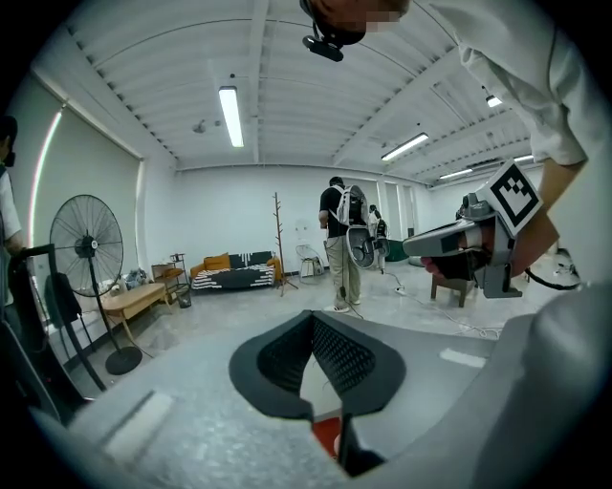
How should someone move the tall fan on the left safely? Unplug it and lift by the pole
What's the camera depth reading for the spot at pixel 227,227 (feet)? Around 9.5 ft.
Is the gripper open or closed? Partly open
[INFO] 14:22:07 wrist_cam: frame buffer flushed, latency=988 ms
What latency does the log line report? The log line reports a latency of 988 ms.
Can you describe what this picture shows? A wide-angle view of a bright white room shows black gripper fingers in the foreground, a person holding a device with a square marker on the right, and people, a fan, a wooden table, a coat rack and a sofa further back.
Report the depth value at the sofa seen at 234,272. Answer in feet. Close to 7.9 ft.
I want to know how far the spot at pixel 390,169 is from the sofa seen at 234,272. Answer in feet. Around 15.8 ft.
